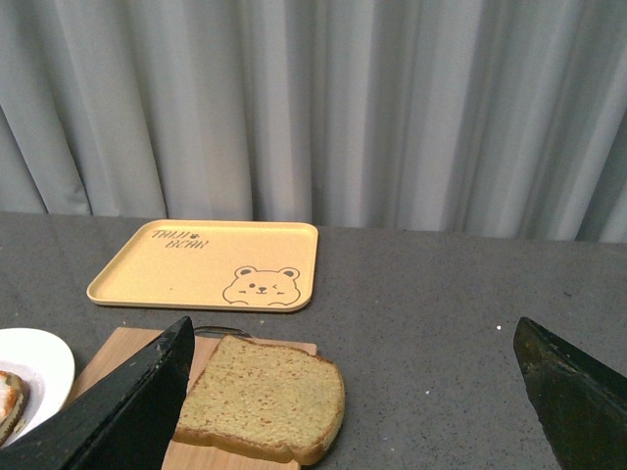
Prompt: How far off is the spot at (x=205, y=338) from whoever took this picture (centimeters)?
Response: 44.8 cm

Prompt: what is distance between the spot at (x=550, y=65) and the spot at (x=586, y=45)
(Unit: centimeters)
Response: 6.2 cm

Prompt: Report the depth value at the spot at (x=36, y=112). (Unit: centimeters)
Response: 63.7 cm

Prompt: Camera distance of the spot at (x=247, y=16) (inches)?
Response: 22.6 in

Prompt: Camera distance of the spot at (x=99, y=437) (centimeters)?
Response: 6.3 cm

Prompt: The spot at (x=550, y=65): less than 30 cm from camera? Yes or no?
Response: no

